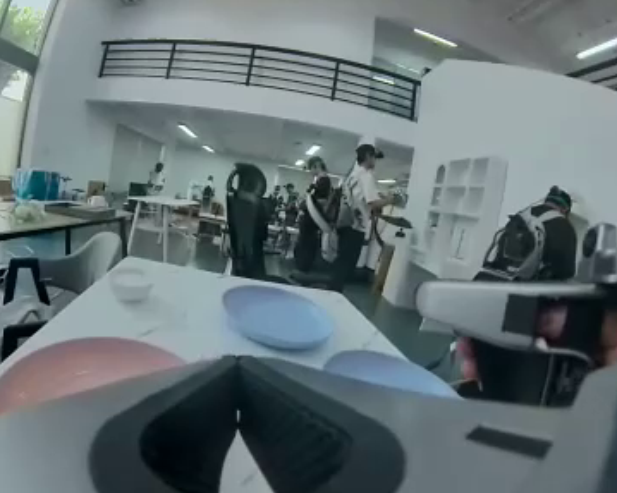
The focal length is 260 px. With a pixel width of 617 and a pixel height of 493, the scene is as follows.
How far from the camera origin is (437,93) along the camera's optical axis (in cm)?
368.6

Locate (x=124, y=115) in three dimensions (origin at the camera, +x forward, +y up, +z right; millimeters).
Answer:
(4686, 3200, -4237)

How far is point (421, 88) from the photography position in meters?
4.160

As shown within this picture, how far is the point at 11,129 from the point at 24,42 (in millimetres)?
1466

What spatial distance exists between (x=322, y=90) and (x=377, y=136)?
124.1 centimetres

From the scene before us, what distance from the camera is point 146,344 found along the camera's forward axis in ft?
0.984

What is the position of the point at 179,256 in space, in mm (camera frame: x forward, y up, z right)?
(3160, -157, -1700)

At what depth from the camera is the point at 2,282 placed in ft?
3.523

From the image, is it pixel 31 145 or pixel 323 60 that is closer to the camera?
pixel 31 145

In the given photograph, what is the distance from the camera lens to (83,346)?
245 millimetres

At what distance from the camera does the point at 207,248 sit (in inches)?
155.73

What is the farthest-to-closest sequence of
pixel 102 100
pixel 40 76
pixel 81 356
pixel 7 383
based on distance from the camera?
pixel 102 100
pixel 40 76
pixel 81 356
pixel 7 383

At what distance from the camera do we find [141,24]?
10.992ft

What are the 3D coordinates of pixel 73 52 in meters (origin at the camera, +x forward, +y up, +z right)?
(2.542, 3.460, -3.822)

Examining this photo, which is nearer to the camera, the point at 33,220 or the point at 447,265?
the point at 33,220

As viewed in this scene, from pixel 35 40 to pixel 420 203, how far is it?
21.791 feet

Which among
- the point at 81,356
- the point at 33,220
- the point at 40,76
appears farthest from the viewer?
the point at 40,76

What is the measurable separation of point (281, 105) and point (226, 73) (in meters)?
1.195

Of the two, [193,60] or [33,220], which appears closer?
[33,220]

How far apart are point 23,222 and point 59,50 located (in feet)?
14.567

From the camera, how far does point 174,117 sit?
4.923 meters

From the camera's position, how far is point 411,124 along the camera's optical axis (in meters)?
4.325

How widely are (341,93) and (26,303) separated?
4.953 metres
